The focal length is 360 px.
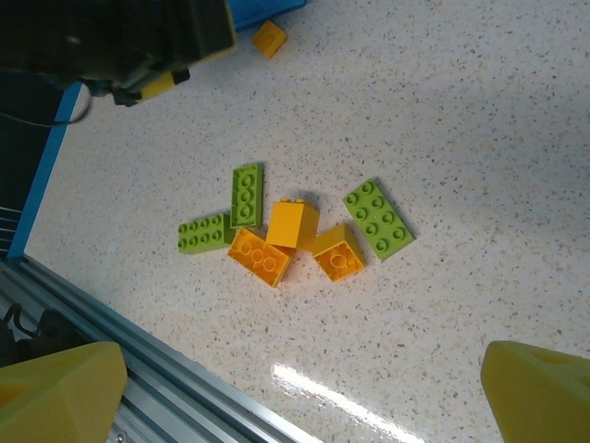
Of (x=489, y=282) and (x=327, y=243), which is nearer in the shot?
(x=489, y=282)

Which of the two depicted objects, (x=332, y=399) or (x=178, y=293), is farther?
(x=178, y=293)

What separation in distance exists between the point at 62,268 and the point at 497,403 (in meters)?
0.596

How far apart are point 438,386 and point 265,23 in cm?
40.7

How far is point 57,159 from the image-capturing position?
23.95 inches

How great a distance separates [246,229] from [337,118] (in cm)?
13.7

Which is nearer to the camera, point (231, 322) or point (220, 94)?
point (231, 322)

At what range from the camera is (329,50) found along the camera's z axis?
370mm

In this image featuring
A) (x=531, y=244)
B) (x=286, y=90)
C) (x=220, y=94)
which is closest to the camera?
(x=531, y=244)

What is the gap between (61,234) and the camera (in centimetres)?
55.4

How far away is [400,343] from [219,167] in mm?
265

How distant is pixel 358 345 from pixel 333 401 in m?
0.051

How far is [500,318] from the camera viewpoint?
247 mm

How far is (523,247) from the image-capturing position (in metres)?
0.249

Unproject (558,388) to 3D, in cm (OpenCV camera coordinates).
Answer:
(5.0, 3.1, 6.7)

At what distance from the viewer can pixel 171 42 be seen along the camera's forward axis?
25.3 centimetres

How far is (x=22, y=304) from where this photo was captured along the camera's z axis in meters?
0.568

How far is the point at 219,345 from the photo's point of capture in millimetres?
362

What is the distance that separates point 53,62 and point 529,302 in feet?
1.132

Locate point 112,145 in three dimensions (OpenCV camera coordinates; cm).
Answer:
(-26.9, -11.2, 53.3)

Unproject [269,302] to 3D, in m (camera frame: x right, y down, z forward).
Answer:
(-0.024, 0.077, 0.343)

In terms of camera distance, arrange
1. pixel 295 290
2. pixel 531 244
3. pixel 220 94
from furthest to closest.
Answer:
1. pixel 220 94
2. pixel 295 290
3. pixel 531 244

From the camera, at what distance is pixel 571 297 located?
0.230 m
